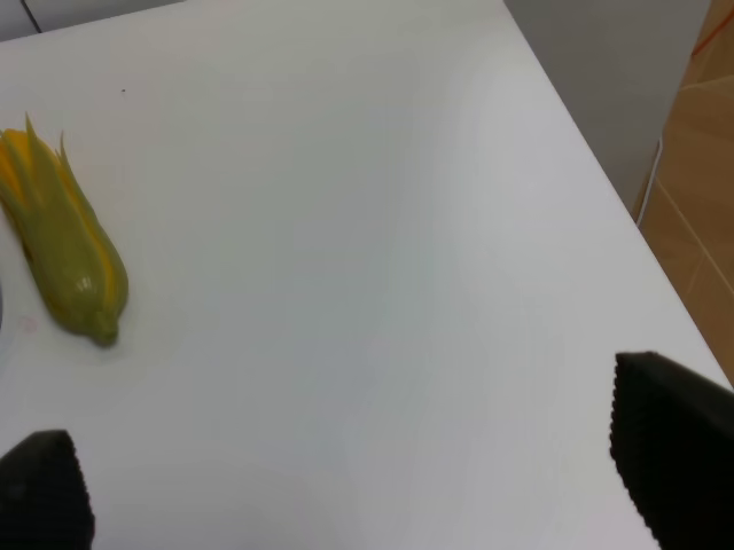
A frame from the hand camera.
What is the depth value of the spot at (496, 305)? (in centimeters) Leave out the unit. 37.8
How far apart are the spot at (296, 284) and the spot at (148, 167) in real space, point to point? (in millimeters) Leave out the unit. 152
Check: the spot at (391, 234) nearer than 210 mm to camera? No.
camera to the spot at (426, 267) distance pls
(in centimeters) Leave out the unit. 39.8
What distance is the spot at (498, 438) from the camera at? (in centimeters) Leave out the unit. 33.3
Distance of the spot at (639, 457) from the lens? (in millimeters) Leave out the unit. 106
